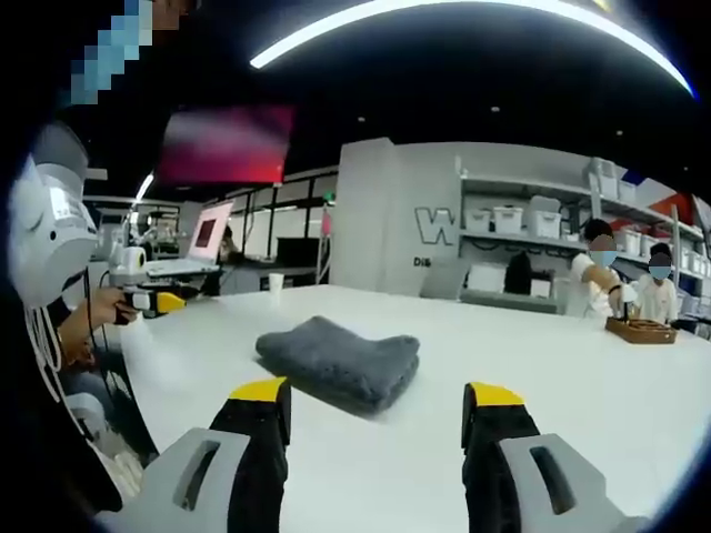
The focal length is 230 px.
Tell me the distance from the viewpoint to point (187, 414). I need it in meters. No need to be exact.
0.13
